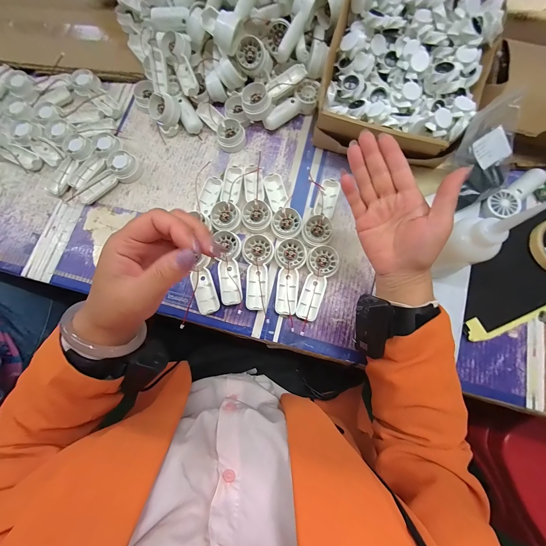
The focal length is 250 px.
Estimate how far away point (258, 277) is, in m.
0.368
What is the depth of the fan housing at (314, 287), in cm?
37.2
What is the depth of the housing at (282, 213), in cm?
40.0
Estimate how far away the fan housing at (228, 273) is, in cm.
37.9
